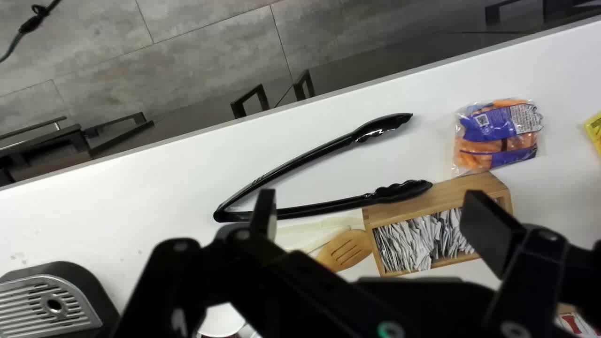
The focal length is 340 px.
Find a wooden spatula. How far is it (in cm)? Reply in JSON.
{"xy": [344, 251], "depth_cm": 50.8}
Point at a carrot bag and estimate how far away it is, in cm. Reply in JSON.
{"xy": [498, 136], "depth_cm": 41.0}
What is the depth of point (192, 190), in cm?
51.1
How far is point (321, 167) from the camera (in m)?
0.48
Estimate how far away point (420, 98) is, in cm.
43.3
